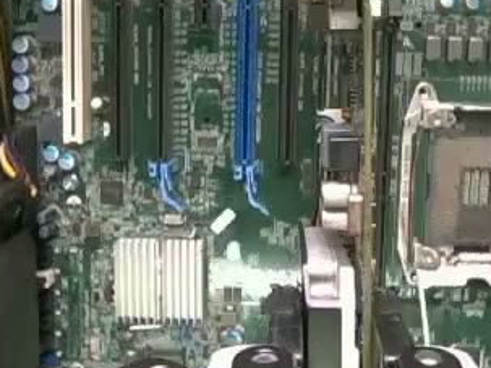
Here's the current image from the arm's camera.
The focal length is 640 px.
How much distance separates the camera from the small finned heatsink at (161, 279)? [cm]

Maybe 32.1cm.

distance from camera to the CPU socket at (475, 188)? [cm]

Somewhere near 32.1cm.

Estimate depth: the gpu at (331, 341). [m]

Approximately 0.132m.

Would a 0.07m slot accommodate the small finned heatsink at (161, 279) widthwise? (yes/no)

yes

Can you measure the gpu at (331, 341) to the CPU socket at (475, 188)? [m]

My estimate is 0.206m.

